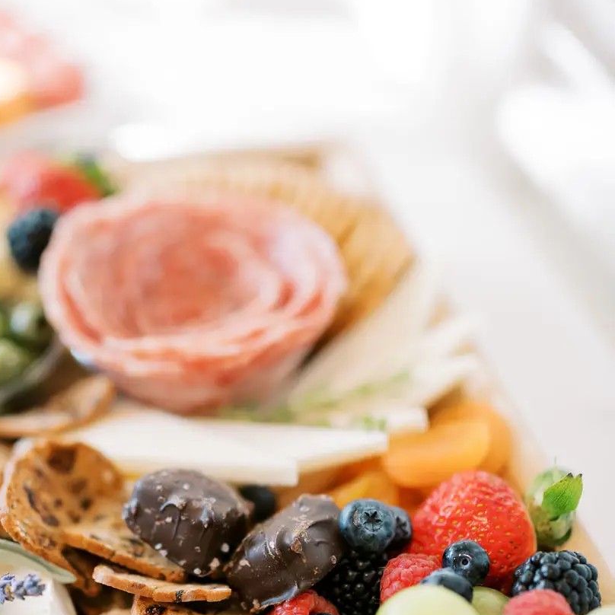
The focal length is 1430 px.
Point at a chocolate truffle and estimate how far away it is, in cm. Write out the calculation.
Pixel: (189, 518)
Opposite edges: (132, 495), (240, 539)
Apparent size = √((240 − 132)² + (539 − 495)²) = 117 px
Actual size ≈ 2.8 cm
Distance from the camera = focal length × actual size / apparent size = 1430 × 2.8 / 117 = 34.2 cm
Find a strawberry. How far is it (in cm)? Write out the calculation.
Pixel: (476, 521)
Opposite edges: (422, 504), (536, 541)
Apparent size = √((536 − 422)² + (541 − 504)²) = 120 px
Actual size ≈ 2.8 cm
Distance from the camera = focal length × actual size / apparent size = 1430 × 2.8 / 120 = 33.4 cm
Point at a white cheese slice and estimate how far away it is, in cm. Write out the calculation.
Pixel: (184, 447)
Opposite edges: (71, 431), (296, 471)
Apparent size = √((296 − 71)² + (471 − 431)²) = 229 px
Actual size ≈ 6.0 cm
Distance from the camera = focal length × actual size / apparent size = 1430 × 6.0 / 229 = 37.5 cm
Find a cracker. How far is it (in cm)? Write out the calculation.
Pixel: (73, 508)
Opposite edges: (10, 462), (183, 578)
Apparent size = √((183 − 10)² + (578 − 462)²) = 208 px
Actual size ≈ 5.2 cm
Distance from the camera = focal length × actual size / apparent size = 1430 × 5.2 / 208 = 35.8 cm
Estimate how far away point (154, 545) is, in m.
0.340
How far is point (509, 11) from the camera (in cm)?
52.9
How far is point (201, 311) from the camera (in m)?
0.425
